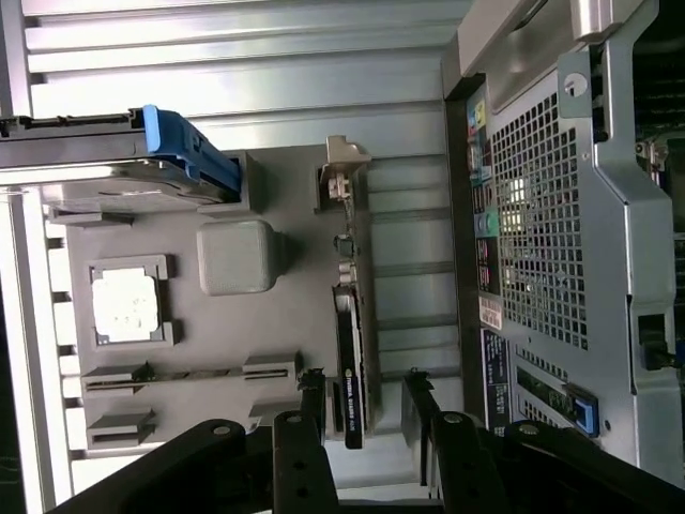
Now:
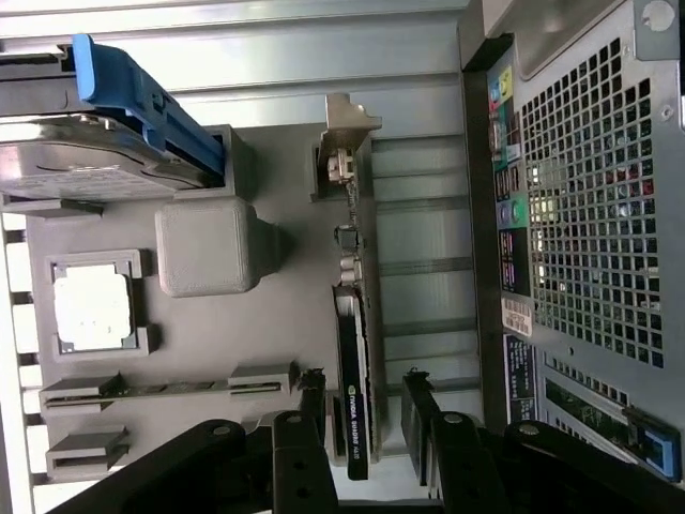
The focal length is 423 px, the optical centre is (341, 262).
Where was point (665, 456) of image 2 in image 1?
[587, 417]
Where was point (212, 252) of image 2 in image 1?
[240, 261]
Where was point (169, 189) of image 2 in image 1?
[193, 204]
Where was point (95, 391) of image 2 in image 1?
[128, 376]
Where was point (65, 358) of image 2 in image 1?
[101, 348]
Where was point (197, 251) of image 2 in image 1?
[229, 260]
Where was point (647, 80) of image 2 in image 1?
[573, 129]
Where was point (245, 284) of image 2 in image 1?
[264, 287]
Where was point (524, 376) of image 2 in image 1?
[499, 365]
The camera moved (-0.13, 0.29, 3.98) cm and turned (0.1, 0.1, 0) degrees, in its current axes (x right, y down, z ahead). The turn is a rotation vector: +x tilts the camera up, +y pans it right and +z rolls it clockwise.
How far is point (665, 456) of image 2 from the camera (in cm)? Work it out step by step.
Match in image 1: (587, 417)
Lens distortion: small
Without the rotation = (587, 417) rotated by (-0.1, -0.1, 0) degrees = (586, 418)
Parallax in x = 586 - 665 = -79 px
Pixels from centre = 586 - 341 = 245 px
Depth = (focal length * move right - pixels from centre * move ahead) / parallax = (423 * (-0.13) - 245 * 3.98) / (-79) = (-54.99 - 975.1) / (-79) = -1030.09 / (-79) = 13.0 cm
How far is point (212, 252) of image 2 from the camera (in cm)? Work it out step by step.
Match in image 1: (240, 261)
Lens distortion: small
Without the rotation = (240, 261) rotated by (-0.1, -0.1, 0) degrees = (239, 262)
Parallax in x = 239 - 212 = 27 px
Pixels from centre = 239 - 341 = -102 px
Depth = (focal length * move right - pixels from centre * move ahead) / parallax = (423 * (-0.13) - (-102) * 3.98) / 27 = (-54.99 - (-405.96)) / 27 = 350.97 / 27 = 13.0 cm
